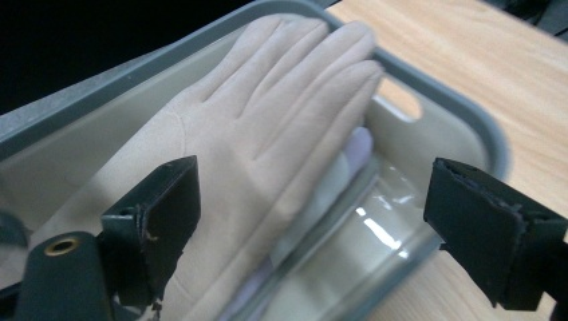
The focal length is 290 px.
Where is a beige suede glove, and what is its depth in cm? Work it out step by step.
Position in the image: (265, 117)
Endpoints: (168, 103), (289, 223)
Size in pixels = √((289 − 168)² + (223 − 103)²) = 170 px
True size ≈ 8.2 cm
Distance = focal length × true size / size in pixels = 290 × 8.2 / 170 = 14.0 cm
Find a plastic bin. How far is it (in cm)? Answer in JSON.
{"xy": [355, 262], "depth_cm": 19.6}
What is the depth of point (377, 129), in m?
0.21
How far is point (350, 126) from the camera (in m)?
0.13
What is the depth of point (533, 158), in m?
0.22
